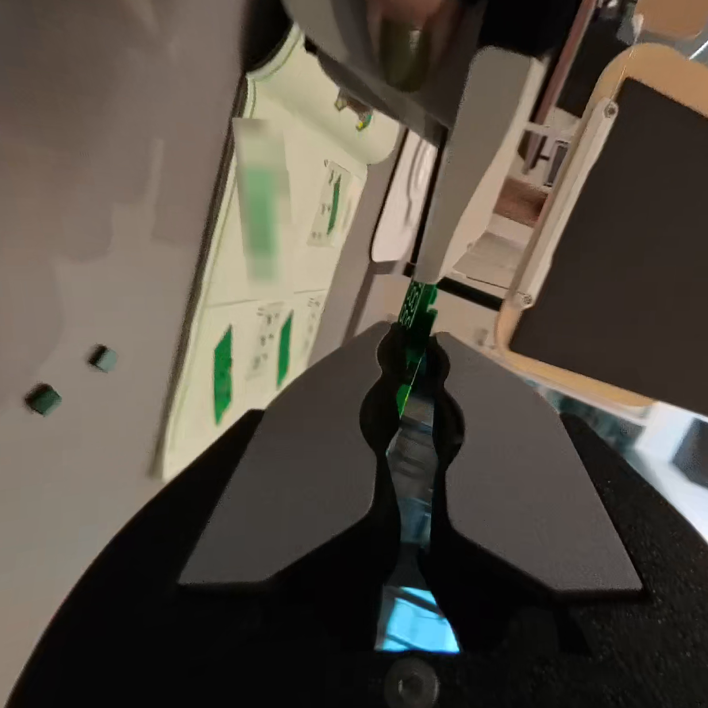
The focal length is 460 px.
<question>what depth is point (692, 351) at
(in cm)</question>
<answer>48.3 cm</answer>
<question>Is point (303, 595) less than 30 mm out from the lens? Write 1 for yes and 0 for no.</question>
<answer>0</answer>
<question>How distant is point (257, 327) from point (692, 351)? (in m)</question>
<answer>0.487 m</answer>
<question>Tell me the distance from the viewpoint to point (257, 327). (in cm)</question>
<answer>29.9 cm</answer>
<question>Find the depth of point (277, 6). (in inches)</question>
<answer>8.1 in</answer>
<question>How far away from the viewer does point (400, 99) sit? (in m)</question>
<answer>0.141 m</answer>
